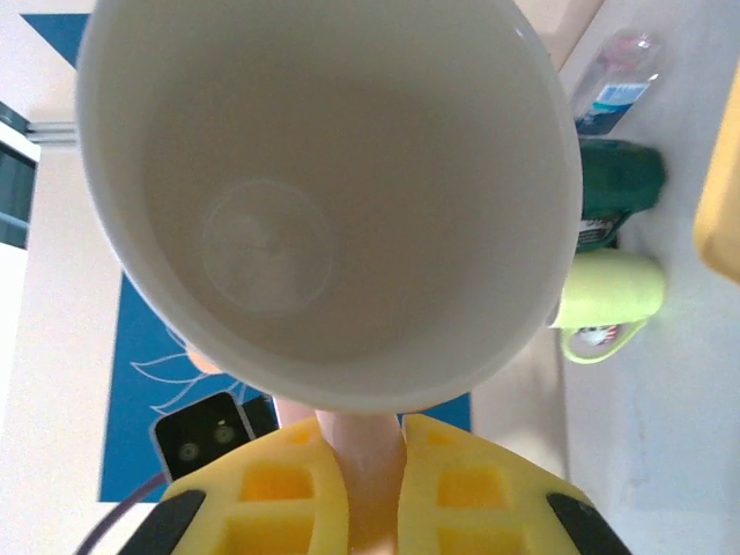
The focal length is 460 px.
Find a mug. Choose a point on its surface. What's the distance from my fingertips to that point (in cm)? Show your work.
Where the fingertips would meet: at (374, 439), depth ≈ 9.4 cm
Mug: at (335, 208), depth ≈ 14.0 cm
Forward = object depth - fingertip depth = 14.0 - 9.4 = 4.6 cm
Right of the fingertips ≈ -1.1 cm
Down from the fingertips ≈ -5.5 cm
Distance = √(forward² + right² + down²) = √(4.6² + (-1.1)² + (-5.5)²) = 7.3 cm
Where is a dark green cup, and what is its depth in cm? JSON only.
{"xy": [619, 185], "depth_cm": 42.2}
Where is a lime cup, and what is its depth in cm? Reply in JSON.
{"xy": [607, 301], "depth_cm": 42.4}
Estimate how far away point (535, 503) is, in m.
0.060
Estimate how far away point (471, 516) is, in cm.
5.8
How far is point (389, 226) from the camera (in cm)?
12.9
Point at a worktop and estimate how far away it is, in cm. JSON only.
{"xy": [659, 463], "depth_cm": 43.9}
